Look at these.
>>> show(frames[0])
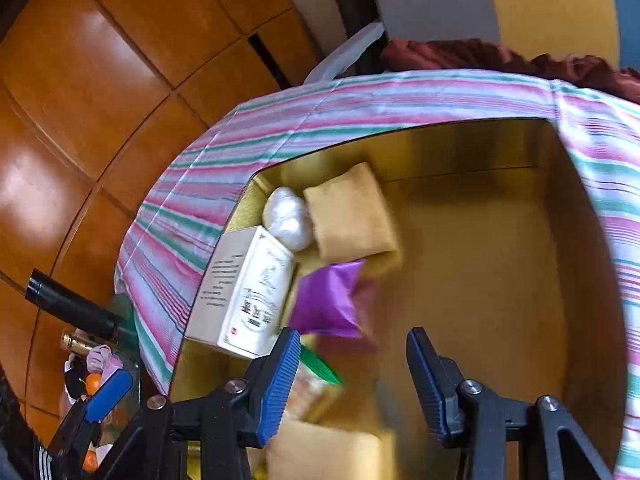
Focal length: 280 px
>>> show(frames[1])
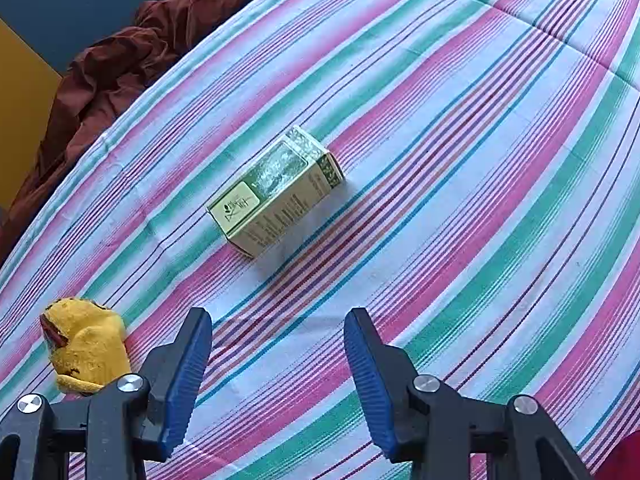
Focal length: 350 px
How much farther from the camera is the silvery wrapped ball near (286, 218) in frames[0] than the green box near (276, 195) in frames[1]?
45 mm.
